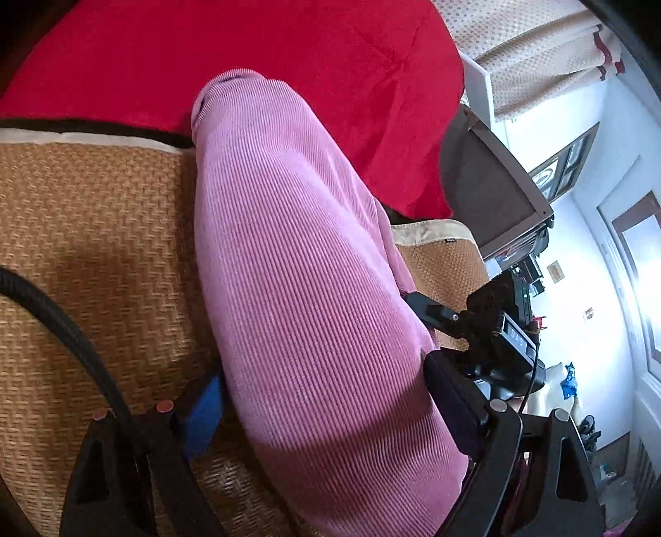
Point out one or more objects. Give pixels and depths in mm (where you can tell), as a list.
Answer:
- pink corduroy garment [297, 264]: 105 mm
- woven tan mat [91, 231]
- red blanket [231, 62]
- dark cabinet [491, 202]: 727 mm

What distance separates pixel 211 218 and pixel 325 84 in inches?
12.33

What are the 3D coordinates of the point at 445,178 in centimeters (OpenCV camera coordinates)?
(42.2, -38.2, 79.6)

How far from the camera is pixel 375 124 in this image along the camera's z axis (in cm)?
37.3

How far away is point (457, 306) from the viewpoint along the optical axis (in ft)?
1.708

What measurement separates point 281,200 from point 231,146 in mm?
56

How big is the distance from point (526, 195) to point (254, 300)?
0.937 metres

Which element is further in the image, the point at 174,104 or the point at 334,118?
the point at 334,118

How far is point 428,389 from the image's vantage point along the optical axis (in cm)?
10.3

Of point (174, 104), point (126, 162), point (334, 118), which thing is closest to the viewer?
point (126, 162)

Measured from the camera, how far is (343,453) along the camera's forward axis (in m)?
0.085

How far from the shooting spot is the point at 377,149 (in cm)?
39.5

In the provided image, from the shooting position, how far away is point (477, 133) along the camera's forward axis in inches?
28.65

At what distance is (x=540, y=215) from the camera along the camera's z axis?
603mm

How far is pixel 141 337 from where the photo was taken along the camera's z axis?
0.355 feet

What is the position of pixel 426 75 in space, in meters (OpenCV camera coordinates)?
(0.210, -0.451, 0.382)

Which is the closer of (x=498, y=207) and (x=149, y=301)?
(x=149, y=301)

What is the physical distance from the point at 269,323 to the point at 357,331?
0.116 ft
